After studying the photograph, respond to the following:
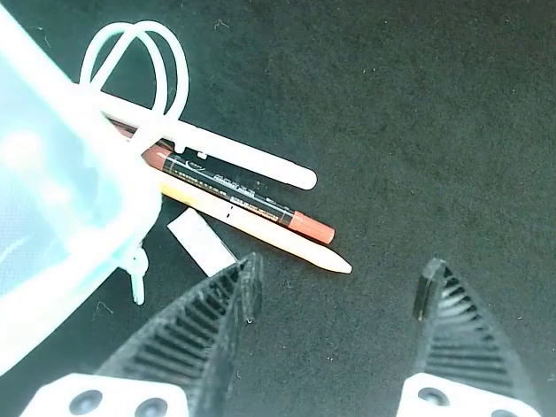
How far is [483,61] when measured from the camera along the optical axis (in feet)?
0.847

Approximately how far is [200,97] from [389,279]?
0.155 m

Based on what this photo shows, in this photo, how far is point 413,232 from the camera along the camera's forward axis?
0.244m

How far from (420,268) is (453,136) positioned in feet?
0.278

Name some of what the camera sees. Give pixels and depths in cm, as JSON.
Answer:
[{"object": "pens", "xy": [242, 199], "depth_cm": 22.3}, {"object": "pouch", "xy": [46, 201], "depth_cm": 21.9}, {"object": "little eraser", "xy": [201, 241], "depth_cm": 21.8}]

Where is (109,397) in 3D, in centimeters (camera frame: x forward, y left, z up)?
(7.3, 3.1, -3.4)

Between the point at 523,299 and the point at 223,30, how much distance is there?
0.245 meters

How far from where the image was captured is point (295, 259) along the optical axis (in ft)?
0.768

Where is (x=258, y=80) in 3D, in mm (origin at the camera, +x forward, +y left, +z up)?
(242, 12, 77)

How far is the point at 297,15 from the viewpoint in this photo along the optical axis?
0.248 metres

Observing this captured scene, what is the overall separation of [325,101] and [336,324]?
0.436 feet

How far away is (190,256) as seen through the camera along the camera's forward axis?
0.228m

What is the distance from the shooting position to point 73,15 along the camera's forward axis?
9.25 inches

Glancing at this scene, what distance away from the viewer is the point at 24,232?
218mm

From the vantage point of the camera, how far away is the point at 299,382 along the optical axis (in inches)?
9.05
